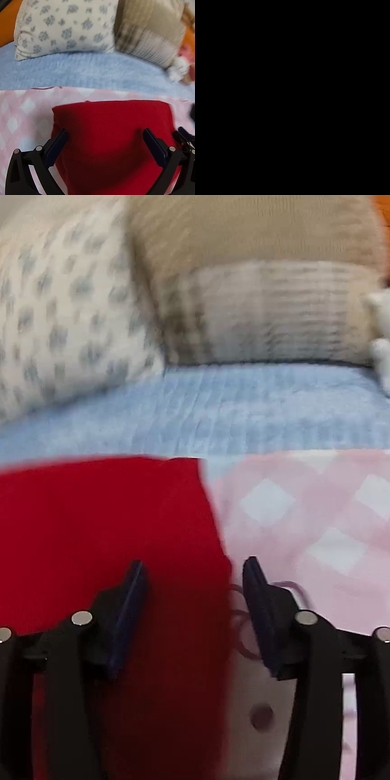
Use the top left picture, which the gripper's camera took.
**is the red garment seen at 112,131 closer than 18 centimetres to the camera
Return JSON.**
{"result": true}

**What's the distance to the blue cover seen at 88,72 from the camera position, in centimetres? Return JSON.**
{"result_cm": 26.4}

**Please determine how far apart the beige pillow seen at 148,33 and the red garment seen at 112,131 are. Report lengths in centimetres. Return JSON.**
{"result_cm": 36.5}

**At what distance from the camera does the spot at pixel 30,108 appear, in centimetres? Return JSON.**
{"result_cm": 17.7}

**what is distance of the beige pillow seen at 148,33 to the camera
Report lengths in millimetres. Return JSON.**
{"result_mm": 246}

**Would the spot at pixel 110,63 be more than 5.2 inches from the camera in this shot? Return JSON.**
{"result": true}

